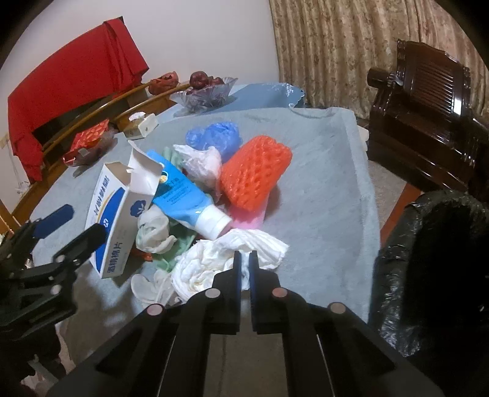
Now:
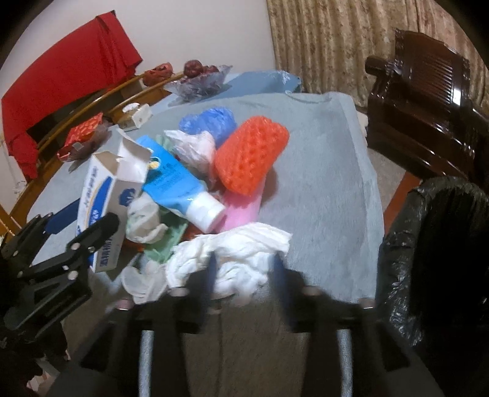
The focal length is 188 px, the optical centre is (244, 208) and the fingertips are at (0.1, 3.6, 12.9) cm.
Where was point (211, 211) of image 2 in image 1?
[219, 224]
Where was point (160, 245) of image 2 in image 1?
[169, 255]
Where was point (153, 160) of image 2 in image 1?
[162, 174]
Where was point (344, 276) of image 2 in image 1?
[341, 287]
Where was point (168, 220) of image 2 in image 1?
[177, 231]
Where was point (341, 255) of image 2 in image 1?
[338, 267]
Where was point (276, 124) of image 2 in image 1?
[280, 145]
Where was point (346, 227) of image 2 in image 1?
[344, 241]
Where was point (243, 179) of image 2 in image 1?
[248, 196]
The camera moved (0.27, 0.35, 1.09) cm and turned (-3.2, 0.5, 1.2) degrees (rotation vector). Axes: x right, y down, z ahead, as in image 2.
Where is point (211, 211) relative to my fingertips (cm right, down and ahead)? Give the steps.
In image 1: (219, 224)
Lens distortion: small
With the camera's turn undone = (219, 224) rotated by (3.2, -0.5, -1.2) degrees = (218, 214)
Shift in x = 218 − 211 = 7 px, too small to triangulate
Depth by eye ≈ 13.8 cm
Right of the camera = (x − centre x) × depth / focal length = (211 − 244) × 13.8 / 188 = -2.4 cm
Down from the camera = (y − centre y) × depth / focal length = (211 − 208) × 13.8 / 188 = 0.2 cm
From the fingertips = (right, down, depth) − fingertips = (-2.4, 0.2, 13.8) − (0.1, 3.6, 12.9) = (-2.5, -3.4, 0.9) cm
Between the fingers? no
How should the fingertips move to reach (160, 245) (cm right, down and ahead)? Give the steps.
In image 1: (169, 255)
Lens distortion: small
With the camera's turn undone = (169, 255) rotated by (3.2, -0.5, -1.2) degrees = (169, 246)
Shift in x = 169 − 160 = 9 px, too small to triangulate
Depth by eye ≈ 14.1 cm
Right of the camera ≈ -6.9 cm
Down from the camera ≈ 3.1 cm
From the fingertips = (right, down, depth) − fingertips = (-6.9, 3.1, 14.1) − (0.1, 3.6, 12.9) = (-7.0, -0.5, 1.2) cm
Between the fingers? no
